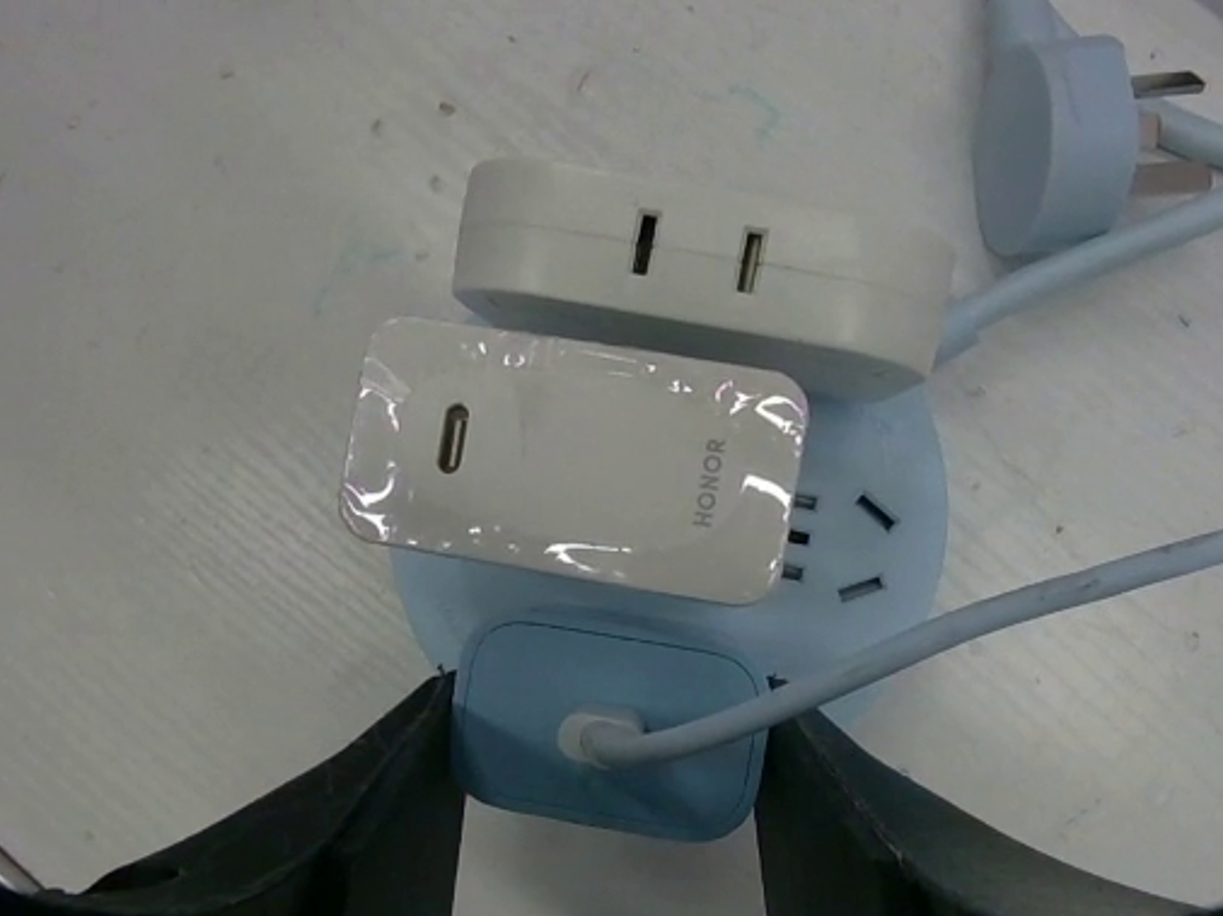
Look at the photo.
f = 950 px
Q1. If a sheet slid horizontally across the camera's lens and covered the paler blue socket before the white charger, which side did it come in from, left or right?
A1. Right

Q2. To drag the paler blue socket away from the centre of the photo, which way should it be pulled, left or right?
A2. Right

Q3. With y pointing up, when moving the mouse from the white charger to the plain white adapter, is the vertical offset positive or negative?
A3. Positive

